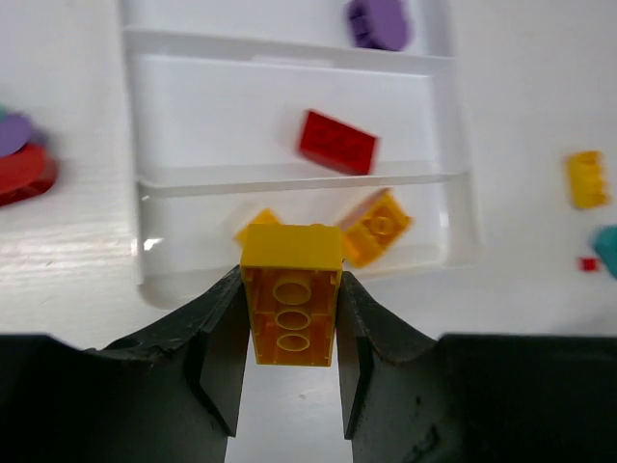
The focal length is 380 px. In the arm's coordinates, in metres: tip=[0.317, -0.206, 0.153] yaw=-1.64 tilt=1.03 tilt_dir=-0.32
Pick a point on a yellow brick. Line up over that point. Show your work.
Yellow brick: pixel (292, 254)
Spot straight below the gripper: (293, 277)
Gap right in the image ~ -0.010 m
Gap up in the image ~ 0.007 m
Image right, in the arm's axes = (cos(yaw), sin(yaw)) = (cos(-1.64), sin(-1.64)) = (-0.069, -0.998)
Image up, in the arm's axes = (-sin(yaw), cos(yaw)) = (0.998, -0.069)
Move = gap right * image right + gap up * image up = -0.010 * (-0.069, -0.998) + 0.007 * (0.998, -0.069) = (0.008, 0.009) m
Target = tip + move = (0.317, -0.206) + (0.008, 0.009) = (0.325, -0.197) m
Length of the move = sqrt(0.008**2 + 0.009**2) = 0.012 m
Lined up before moving (within 0.02 m)? 0.012 < 0.02, so yes
